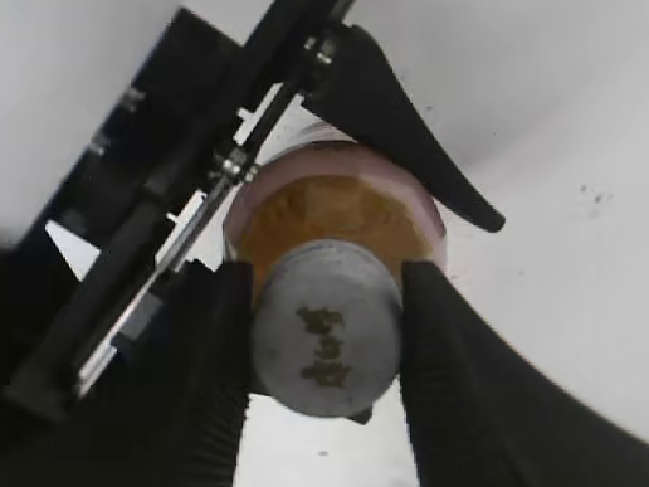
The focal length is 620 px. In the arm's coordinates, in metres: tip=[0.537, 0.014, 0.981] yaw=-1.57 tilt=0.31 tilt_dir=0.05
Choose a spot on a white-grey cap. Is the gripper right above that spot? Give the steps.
White-grey cap: pixel (326, 329)
Spot straight below the gripper: (329, 310)
Gap right in the picture ≈ 0.000 m
Gap up in the picture ≈ 0.002 m
Picture right, in the arm's axes = (cos(yaw), sin(yaw)) = (cos(-1.57), sin(-1.57)) = (0.001, -1.000)
Picture up, in the arm's axes = (-sin(yaw), cos(yaw)) = (1.000, 0.001)
Move = gap right × picture right + gap up × picture up = 0.000 × (0.001, -1.000) + 0.002 × (1.000, 0.001) = (0.002, 0.000) m
Goal = tip + move = (0.537, 0.014) + (0.002, 0.000) = (0.539, 0.014) m
Distance to move = √(0.002² + 0.000²) = 0.002 m
Lined up (within 0.02 m)? 0.002 < 0.02, so yes
